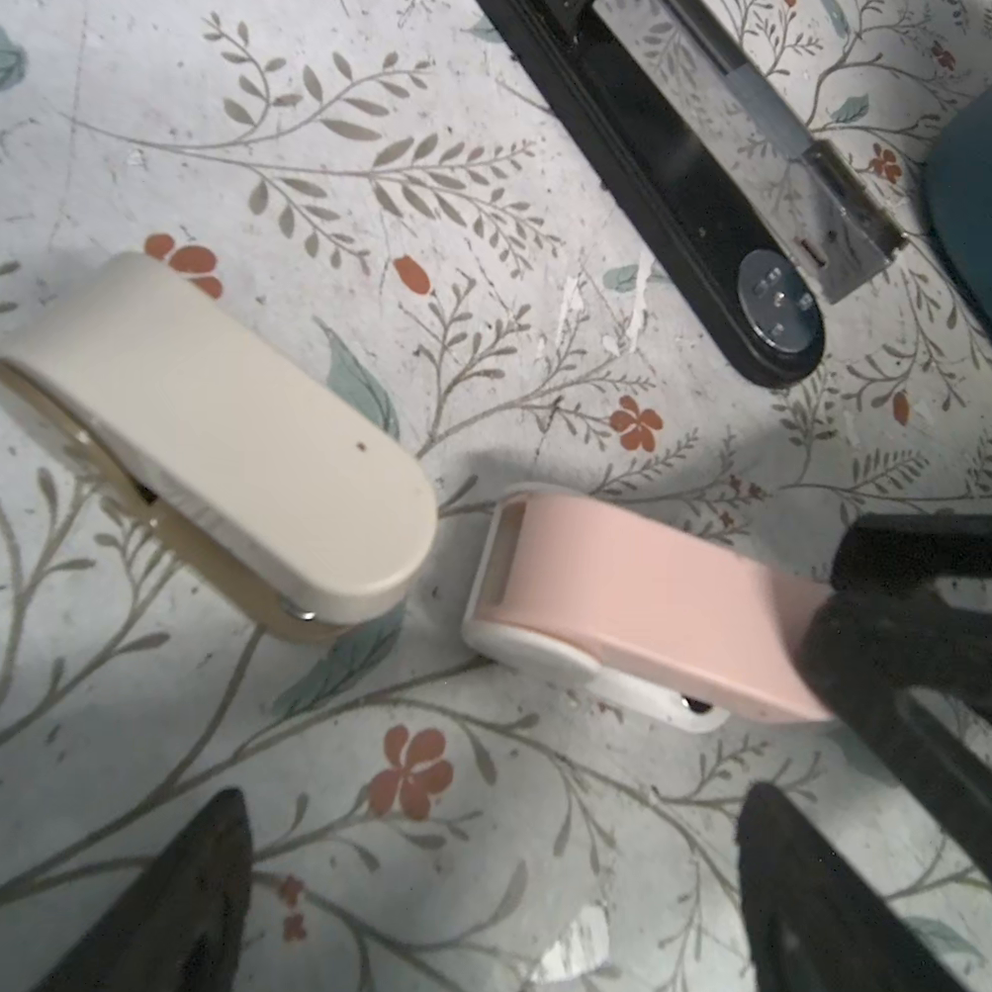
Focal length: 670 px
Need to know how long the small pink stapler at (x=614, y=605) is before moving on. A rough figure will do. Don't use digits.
two inches
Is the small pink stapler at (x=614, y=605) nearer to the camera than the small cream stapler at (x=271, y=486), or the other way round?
the small cream stapler
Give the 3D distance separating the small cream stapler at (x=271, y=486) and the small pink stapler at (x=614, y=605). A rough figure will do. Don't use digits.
two inches
